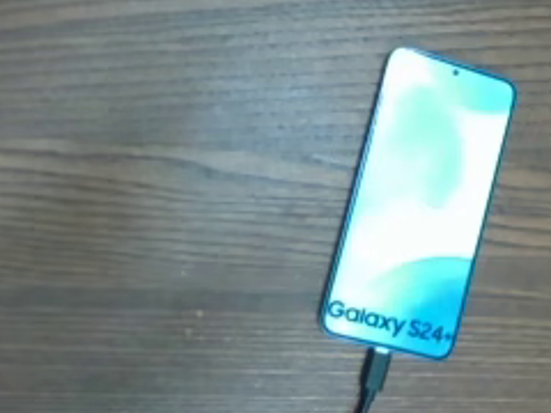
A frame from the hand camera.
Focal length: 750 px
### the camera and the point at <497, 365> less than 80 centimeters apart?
yep

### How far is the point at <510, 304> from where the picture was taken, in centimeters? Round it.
42 centimeters

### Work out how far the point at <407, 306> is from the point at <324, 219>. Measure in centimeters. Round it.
6 centimeters

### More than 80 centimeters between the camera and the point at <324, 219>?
nope

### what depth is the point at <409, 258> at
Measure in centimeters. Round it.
40 centimeters

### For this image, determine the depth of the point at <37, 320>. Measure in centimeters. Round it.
38 centimeters

